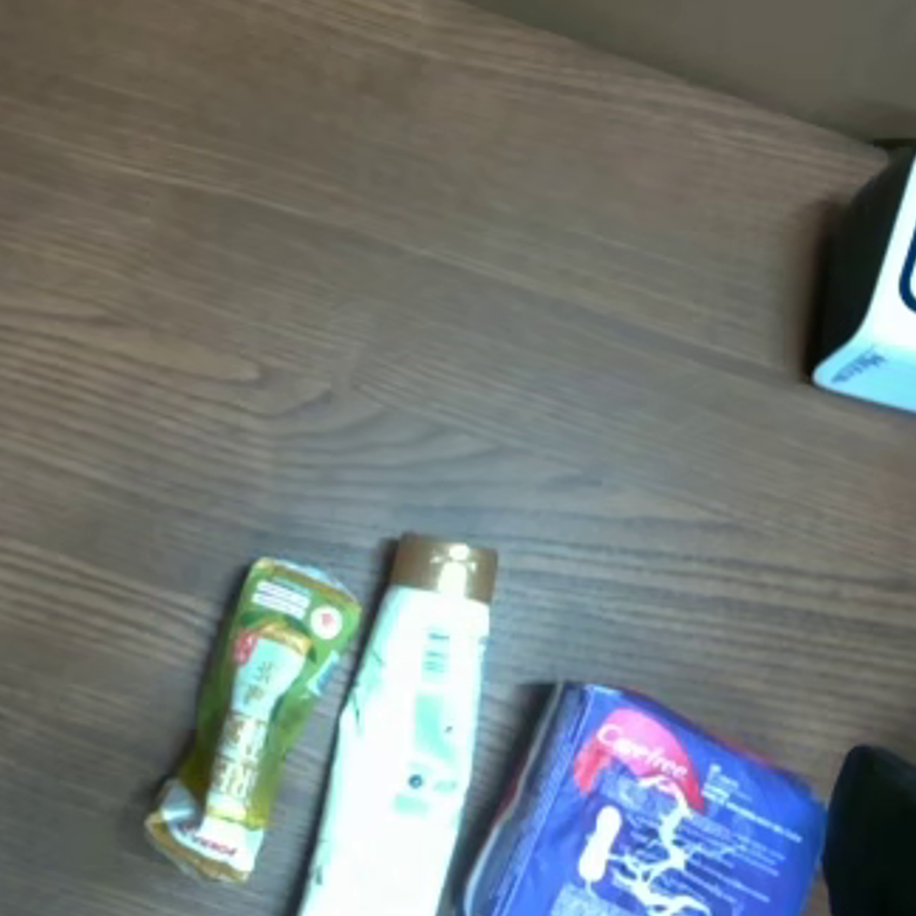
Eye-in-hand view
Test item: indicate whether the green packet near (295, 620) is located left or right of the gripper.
left
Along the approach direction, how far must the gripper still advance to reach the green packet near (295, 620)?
260 millimetres
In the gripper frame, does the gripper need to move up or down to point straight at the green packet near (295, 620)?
down
